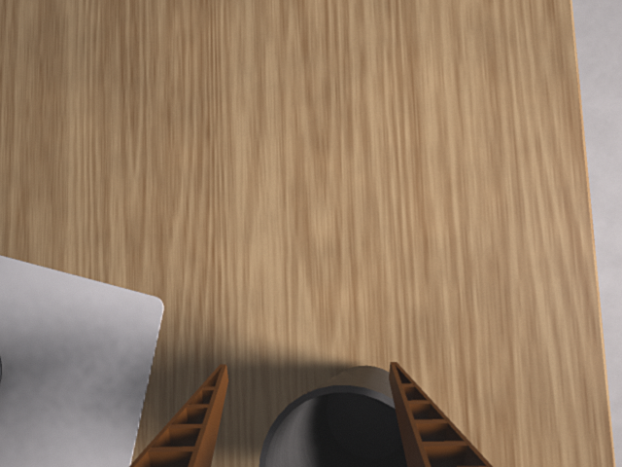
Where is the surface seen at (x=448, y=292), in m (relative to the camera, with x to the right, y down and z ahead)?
(0.083, 0.035, 0.232)

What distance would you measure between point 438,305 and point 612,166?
1041 mm

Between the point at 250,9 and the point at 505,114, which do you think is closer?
the point at 505,114

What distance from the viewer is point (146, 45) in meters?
0.30

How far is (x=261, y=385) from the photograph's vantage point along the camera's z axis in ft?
0.84

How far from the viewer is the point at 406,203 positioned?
0.24 m

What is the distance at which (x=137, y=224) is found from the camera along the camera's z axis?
0.29 meters

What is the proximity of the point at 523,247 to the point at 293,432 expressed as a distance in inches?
6.45

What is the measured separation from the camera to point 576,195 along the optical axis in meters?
0.22

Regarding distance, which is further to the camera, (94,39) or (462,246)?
(94,39)

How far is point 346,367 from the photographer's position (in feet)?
0.80

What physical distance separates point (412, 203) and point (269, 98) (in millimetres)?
122

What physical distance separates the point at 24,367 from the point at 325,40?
1.076 feet

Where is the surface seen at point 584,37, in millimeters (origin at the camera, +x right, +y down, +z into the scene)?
(725, -518, 1015)

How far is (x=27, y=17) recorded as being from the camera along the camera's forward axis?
327 mm

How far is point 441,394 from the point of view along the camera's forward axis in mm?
229

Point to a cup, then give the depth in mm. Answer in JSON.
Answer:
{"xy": [338, 425], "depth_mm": 239}

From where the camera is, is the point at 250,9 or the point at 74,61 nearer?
the point at 250,9
